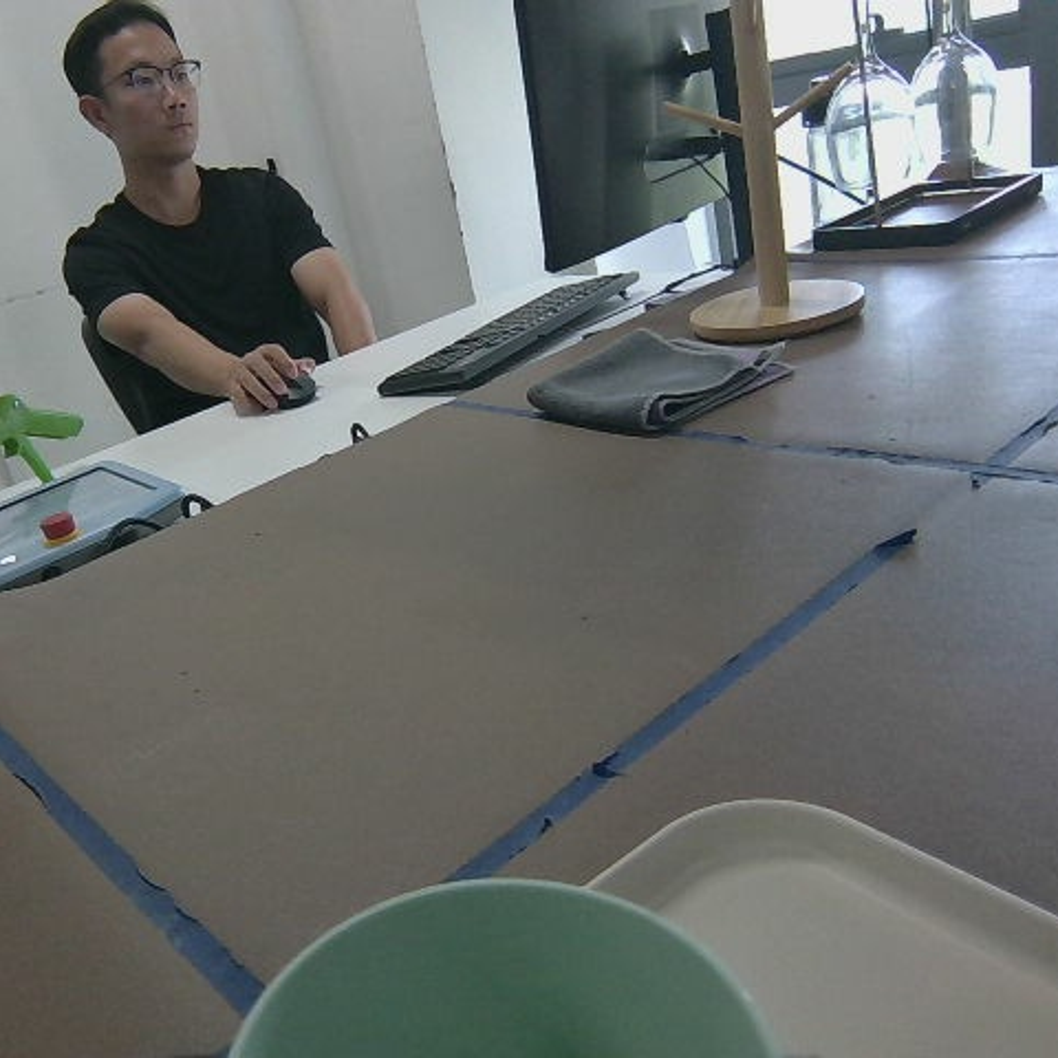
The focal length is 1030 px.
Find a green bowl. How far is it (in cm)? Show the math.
Position in the image: (501, 968)
Endpoints: (285, 968), (721, 968)
Apparent size = 721 - 285 = 436 px
Real size ≈ 8.0 cm
Depth = focal length × real size / apparent size = 1030 × 8.0 / 436 = 18.9 cm
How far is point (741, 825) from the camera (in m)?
0.283
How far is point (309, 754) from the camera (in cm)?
38.3
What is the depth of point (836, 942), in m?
0.248
